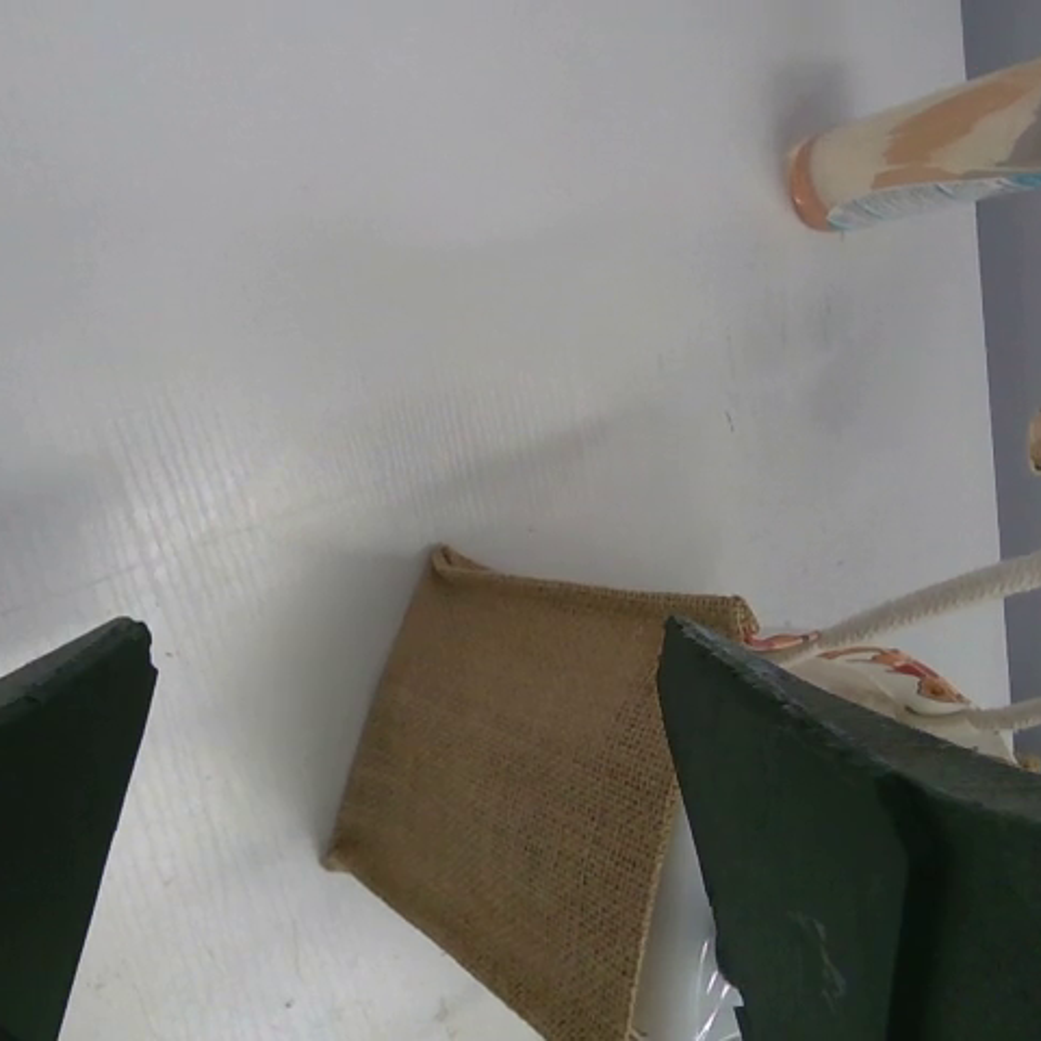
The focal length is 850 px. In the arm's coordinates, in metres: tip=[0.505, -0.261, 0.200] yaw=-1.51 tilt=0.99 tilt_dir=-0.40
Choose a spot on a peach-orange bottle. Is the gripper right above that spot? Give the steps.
Peach-orange bottle: at (1020, 129)
Going straight down, the gripper lands at: (134, 567)
Gap right in the image ≈ 0.360 m
Gap up in the image ≈ 0.192 m
Image right, in the arm's axes = (cos(yaw), sin(yaw)) = (cos(-1.51), sin(-1.51)) = (0.061, -0.998)
Image up, in the arm's axes = (-sin(yaw), cos(yaw)) = (0.998, 0.061)
Move = gap right × image right + gap up × image up = 0.360 × (0.061, -0.998) + 0.192 × (0.998, 0.061) = (0.214, -0.348) m
Goal = tip + move = (0.505, -0.261) + (0.214, -0.348) = (0.719, -0.609) m
Length of the move = √(0.214² + (-0.348)²) = 0.409 m
Lined up (within 0.02 m)? 0.409 ≥ 0.02, so no
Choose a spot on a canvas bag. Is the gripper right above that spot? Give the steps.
Canvas bag: at (508, 812)
Going straight down, the gripper lands at: (134, 567)
Gap right in the image ≈ 0.095 m
Gap up in the image ≈ -0.077 m
Image right, in the arm's axes = (cos(yaw), sin(yaw)) = (cos(-1.51), sin(-1.51)) = (0.061, -0.998)
Image up, in the arm's axes = (-sin(yaw), cos(yaw)) = (0.998, 0.061)
Move = gap right × image right + gap up × image up = 0.095 × (0.061, -0.998) + (-0.077) × (0.998, 0.061) = (-0.071, -0.100) m
Goal = tip + move = (0.505, -0.261) + (-0.071, -0.100) = (0.434, -0.361) m
Length of the move = √((-0.071)² + (-0.100)²) = 0.123 m
Lined up (within 0.02 m)? 0.123 ≥ 0.02, so no
